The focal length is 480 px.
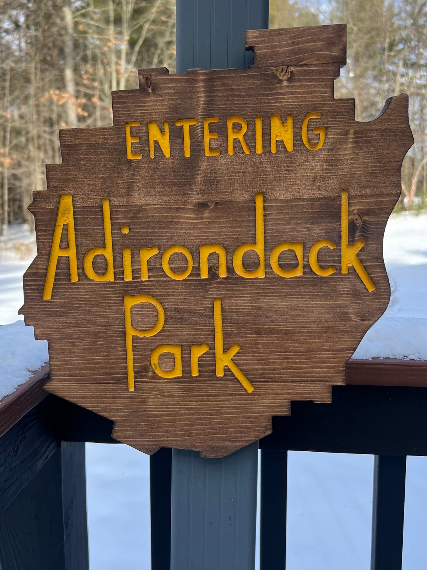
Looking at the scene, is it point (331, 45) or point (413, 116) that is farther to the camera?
point (413, 116)

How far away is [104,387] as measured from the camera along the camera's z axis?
1.93ft

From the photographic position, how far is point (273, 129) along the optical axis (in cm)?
53

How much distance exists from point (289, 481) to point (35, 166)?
944 cm

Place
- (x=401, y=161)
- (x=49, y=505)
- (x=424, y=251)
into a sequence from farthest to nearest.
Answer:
(x=424, y=251)
(x=49, y=505)
(x=401, y=161)

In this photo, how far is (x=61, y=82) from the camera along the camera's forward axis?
1010 cm

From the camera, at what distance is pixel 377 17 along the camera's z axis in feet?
41.5

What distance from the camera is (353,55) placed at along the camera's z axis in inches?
504

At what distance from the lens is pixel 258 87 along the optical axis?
20.9 inches

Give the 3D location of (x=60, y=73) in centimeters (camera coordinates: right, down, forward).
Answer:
(-323, -446, 1005)

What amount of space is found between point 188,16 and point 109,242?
0.94ft

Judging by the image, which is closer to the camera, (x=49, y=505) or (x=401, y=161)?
(x=401, y=161)

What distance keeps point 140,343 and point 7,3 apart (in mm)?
10814

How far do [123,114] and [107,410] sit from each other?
0.35 m

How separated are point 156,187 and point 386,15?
571 inches

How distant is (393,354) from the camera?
0.68 m

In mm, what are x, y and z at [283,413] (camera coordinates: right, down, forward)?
(83, 153, 585)

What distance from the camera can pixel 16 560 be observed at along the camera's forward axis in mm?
784

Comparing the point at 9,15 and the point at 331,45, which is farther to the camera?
the point at 9,15

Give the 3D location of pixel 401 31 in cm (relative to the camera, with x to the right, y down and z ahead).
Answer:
(497, -670, 1283)

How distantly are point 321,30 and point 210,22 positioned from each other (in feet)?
0.44

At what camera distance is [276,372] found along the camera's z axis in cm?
58

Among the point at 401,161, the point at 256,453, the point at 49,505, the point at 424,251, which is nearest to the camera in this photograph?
the point at 401,161
